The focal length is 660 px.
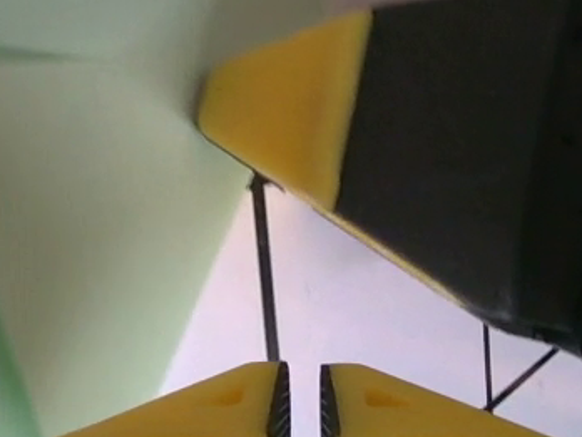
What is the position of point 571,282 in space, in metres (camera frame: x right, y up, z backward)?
(0.048, -0.011, -0.115)

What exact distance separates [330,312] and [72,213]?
77 mm

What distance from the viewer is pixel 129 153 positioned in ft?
0.414

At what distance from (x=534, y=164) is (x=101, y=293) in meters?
0.081

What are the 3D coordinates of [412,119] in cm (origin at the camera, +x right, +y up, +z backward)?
(2.0, 1.7, -10.9)

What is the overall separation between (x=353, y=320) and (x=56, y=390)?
84mm

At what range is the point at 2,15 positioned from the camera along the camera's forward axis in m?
0.106

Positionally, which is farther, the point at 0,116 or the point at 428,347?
the point at 428,347

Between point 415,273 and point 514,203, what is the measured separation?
0.020 metres

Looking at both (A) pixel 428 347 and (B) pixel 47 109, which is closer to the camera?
(B) pixel 47 109

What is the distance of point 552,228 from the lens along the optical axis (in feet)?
0.375

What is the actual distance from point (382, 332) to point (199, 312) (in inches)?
2.63

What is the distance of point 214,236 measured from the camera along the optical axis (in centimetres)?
14.4

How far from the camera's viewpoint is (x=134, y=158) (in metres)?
0.127

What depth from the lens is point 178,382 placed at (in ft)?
0.461

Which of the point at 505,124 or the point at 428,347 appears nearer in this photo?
the point at 505,124

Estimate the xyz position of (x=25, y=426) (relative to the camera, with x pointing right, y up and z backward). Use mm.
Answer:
(-46, -35, -118)

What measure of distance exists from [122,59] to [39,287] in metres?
0.044

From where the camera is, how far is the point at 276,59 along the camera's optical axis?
0.396 ft

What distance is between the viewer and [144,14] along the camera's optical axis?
0.125 m

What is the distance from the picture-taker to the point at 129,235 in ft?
0.421
